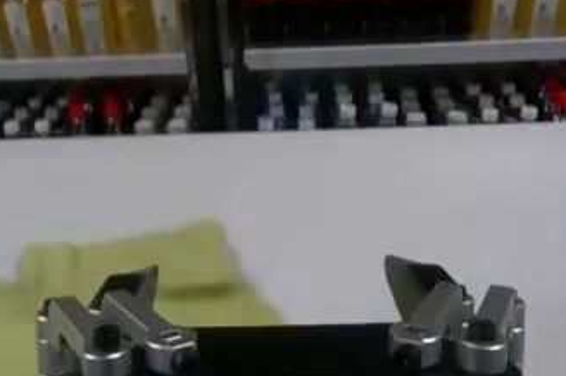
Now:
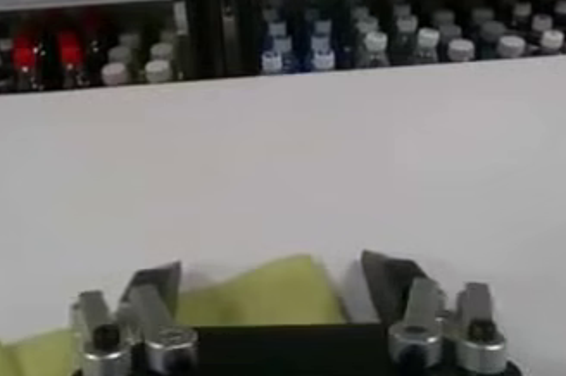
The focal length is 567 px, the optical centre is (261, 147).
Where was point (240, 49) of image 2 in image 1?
[237, 113]
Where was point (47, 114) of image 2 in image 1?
[93, 147]
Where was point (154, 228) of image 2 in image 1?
[143, 204]
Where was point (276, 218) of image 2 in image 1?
[205, 202]
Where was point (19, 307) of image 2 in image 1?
[75, 232]
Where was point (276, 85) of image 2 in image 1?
[226, 137]
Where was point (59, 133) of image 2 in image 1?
[99, 157]
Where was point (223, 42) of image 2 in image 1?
[225, 107]
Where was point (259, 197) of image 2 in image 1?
[199, 192]
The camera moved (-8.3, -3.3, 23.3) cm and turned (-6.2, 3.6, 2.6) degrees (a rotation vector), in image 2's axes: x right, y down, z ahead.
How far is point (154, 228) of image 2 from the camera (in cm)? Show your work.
Match in image 1: (143, 204)
Lens distortion: small
Without the rotation = (143, 204) rotated by (6.2, -3.6, -2.6) degrees = (107, 149)
Parallax in y = 149 - 228 = -79 px
Pixels from centre = 149 - 147 = 2 px
Depth = (focal length × move down - pixels from centre × move ahead) / parallax = (567 × (-3.3) - 2 × 23.3) / (-79) = (-1871.1 - 46.6) / (-79) = -1917.7 / (-79) = 24.3 cm
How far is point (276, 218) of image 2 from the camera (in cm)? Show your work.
Match in image 1: (205, 202)
Lens distortion: small
Without the rotation = (205, 202) rotated by (6.2, -3.6, -2.6) degrees = (170, 144)
Parallax in x = 170 - 276 = -106 px
Pixels from centre = 170 - 261 = -91 px
Depth = (focal length × move right - pixels from centre × move ahead) / parallax = (567 × (-8.3) - (-91) × 23.3) / (-106) = (-4706.1 - (-2120.3)) / (-106) = -2585.8 / (-106) = 24.4 cm
